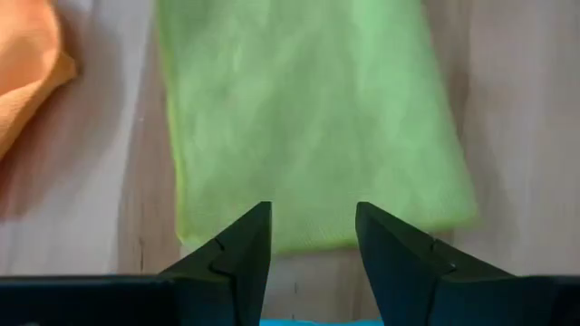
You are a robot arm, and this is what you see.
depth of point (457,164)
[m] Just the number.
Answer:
0.147
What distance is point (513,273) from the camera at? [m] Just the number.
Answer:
0.140
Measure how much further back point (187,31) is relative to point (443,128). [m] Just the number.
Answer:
0.023
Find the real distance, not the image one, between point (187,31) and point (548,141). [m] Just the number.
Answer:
0.202
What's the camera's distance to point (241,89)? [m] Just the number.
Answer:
0.165
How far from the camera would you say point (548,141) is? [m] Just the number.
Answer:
0.142
